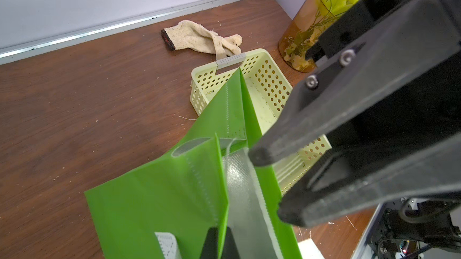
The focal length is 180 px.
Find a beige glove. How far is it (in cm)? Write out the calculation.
Pixel: (188, 34)
Edge pixels: (161, 31), (238, 47)
Span in the image = sqrt((238 - 161)^2 + (47 - 31)^2) = 79 px
Physical span ≈ 20.7 cm
Distance from the camera = focal length * physical span / span in the image = 180 * 20.7 / 79 = 47.2 cm
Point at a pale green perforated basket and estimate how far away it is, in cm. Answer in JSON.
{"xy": [269, 87], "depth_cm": 45.8}
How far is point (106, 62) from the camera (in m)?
0.39
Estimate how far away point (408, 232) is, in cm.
41.9
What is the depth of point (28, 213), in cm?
26.7
